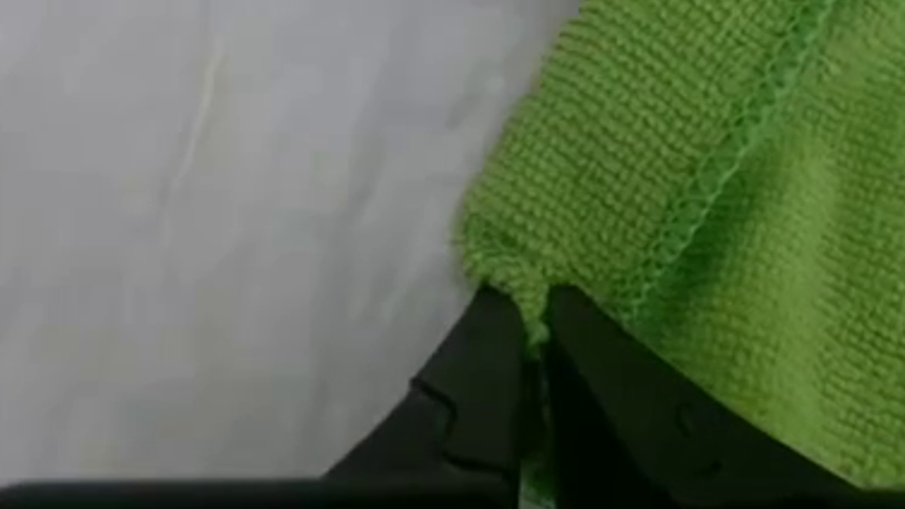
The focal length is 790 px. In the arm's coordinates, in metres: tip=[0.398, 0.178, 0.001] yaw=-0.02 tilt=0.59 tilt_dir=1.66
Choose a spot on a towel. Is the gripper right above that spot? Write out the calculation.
Towel: at (860, 157)
Going straight down, the gripper lands at: (542, 315)
Offset right in the image ~ 0.049 m
Offset up in the image ~ 0.024 m
Image right, in the arm's axes = (cos(yaw), sin(yaw)) = (cos(-0.02), sin(-0.02)) = (1.000, -0.020)
Image up, in the arm's axes = (-sin(yaw), cos(yaw)) = (0.020, 1.000)
Move = offset right * image right + offset up * image up = 0.049 * (1.000, -0.020) + 0.024 * (0.020, 1.000) = (0.049, 0.023) m
Target = tip + move = (0.398, 0.178) + (0.049, 0.023) = (0.447, 0.201) m
Distance to move = sqrt(0.049**2 + 0.023**2) = 0.054 m
Lined up (within 0.02 m)? 0.054 >= 0.02, so no
